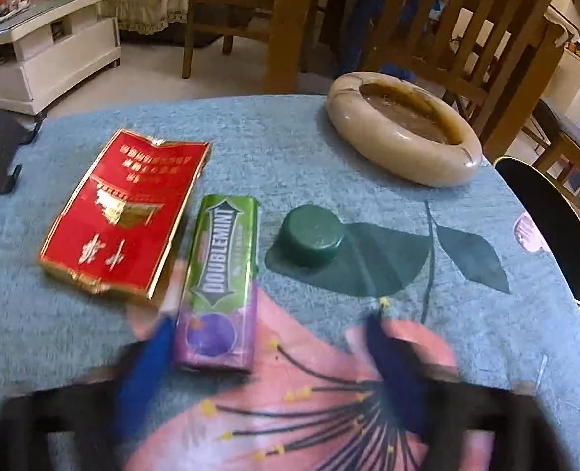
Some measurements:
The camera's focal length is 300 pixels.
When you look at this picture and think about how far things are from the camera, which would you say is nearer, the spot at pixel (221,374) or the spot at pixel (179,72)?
spot at pixel (221,374)

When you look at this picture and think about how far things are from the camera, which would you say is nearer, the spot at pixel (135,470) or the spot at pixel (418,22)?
spot at pixel (135,470)

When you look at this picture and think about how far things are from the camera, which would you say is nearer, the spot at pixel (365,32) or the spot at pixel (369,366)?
spot at pixel (369,366)

